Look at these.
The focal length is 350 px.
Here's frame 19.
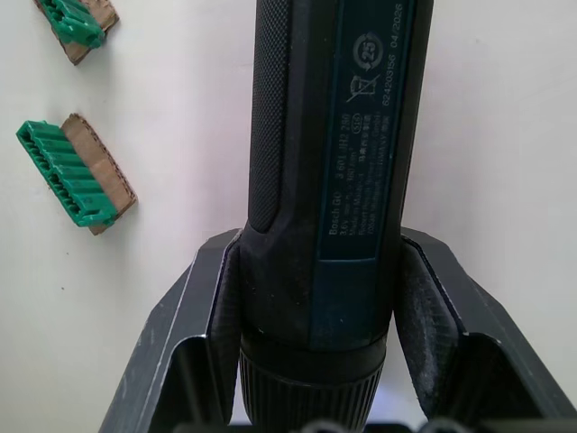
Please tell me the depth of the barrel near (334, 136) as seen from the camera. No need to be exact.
63 mm

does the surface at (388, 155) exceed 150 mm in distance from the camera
no

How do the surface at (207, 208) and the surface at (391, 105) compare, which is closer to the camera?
the surface at (391, 105)

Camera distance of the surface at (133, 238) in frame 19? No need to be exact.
133 mm

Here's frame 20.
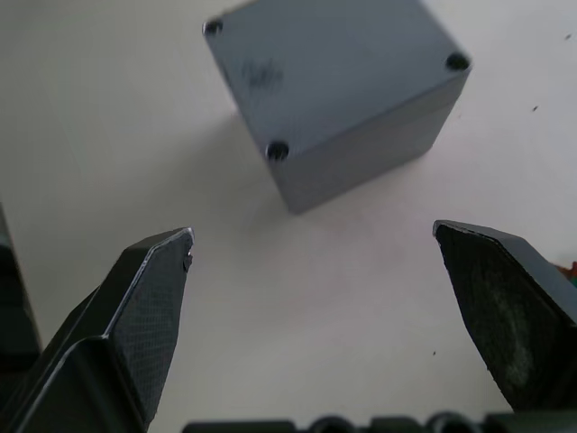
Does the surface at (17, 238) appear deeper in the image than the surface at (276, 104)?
yes

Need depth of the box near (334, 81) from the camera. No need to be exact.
123 mm

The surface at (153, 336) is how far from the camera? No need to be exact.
72 mm

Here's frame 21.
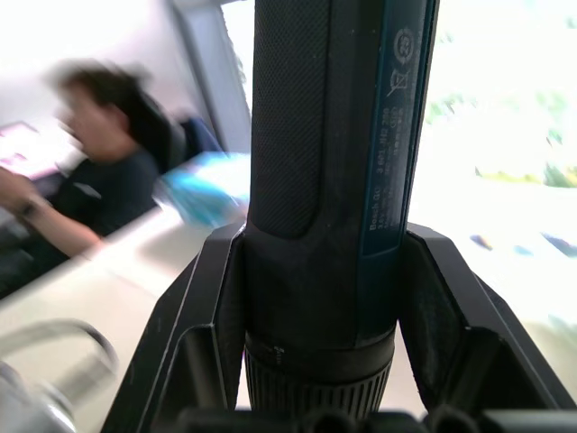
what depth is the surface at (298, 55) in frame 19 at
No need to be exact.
61 mm

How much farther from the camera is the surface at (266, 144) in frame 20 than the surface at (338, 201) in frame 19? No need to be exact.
51 mm

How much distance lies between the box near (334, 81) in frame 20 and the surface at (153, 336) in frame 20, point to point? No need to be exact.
98 mm

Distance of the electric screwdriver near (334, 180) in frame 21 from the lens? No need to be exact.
65 mm

